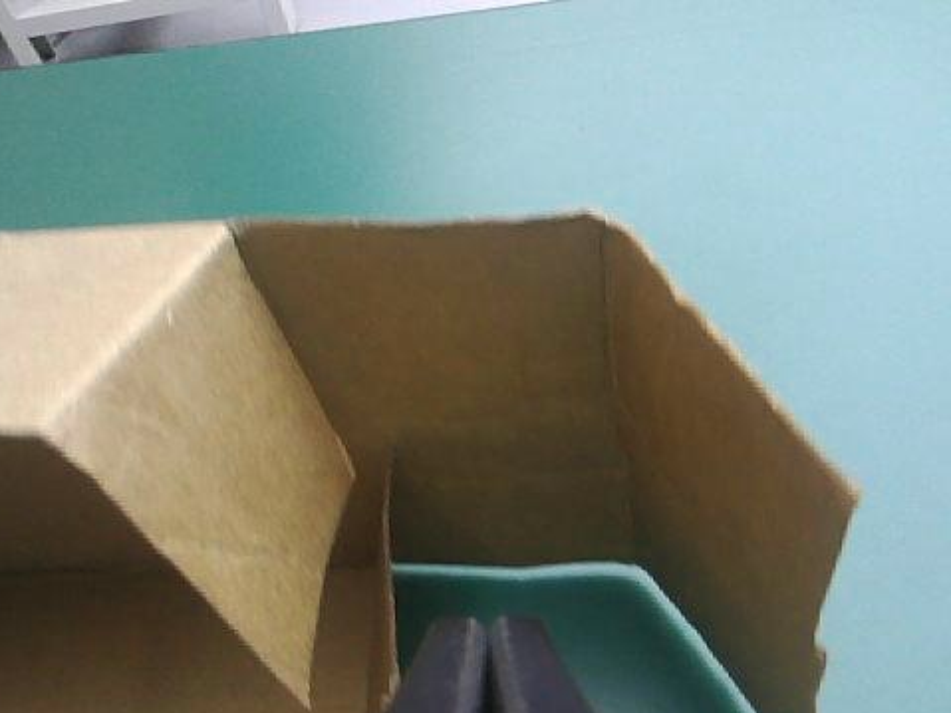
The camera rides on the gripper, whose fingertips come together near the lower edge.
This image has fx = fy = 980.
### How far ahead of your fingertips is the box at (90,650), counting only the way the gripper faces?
The gripper's remaining advance to be level with the box at (90,650) is 22.2 centimeters.

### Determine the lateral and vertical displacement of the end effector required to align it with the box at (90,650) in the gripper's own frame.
To center the box at (90,650) on the tool axis, the gripper moves 15.0 centimeters to the left and 14.0 centimeters down.

